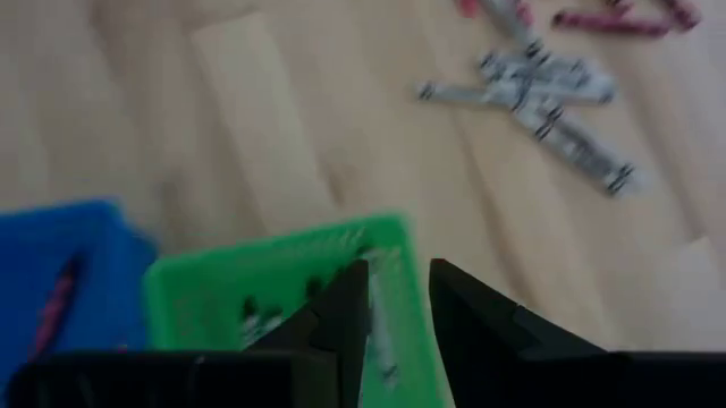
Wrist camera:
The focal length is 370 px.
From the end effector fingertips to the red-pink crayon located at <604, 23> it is 24.8 cm.
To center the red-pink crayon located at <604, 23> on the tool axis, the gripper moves 14.9 cm right and 8.5 cm up.
